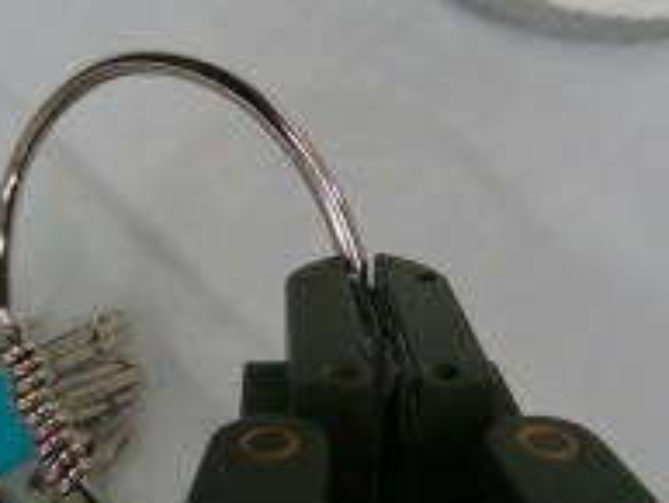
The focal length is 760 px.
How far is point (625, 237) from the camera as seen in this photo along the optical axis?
20.9 centimetres

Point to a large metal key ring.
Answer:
[136, 84]

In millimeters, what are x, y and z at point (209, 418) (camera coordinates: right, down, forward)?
(-32, 42, 189)

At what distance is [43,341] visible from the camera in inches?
7.21

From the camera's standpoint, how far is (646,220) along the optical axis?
21.0cm

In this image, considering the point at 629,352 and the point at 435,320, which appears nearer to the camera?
the point at 435,320

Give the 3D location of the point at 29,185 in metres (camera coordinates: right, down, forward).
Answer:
(-0.076, -0.016, 0.185)

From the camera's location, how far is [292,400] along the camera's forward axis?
0.267 feet

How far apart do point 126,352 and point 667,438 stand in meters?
0.15

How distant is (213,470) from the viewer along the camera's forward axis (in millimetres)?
67

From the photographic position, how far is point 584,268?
0.21 meters

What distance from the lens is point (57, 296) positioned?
0.18 meters

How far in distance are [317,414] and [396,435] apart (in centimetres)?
1.1

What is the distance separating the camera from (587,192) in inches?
8.18

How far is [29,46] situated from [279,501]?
6.36 inches

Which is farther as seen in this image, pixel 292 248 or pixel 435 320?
pixel 292 248

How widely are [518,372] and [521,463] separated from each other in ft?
0.45

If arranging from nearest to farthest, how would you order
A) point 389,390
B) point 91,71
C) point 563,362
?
point 389,390 < point 91,71 < point 563,362
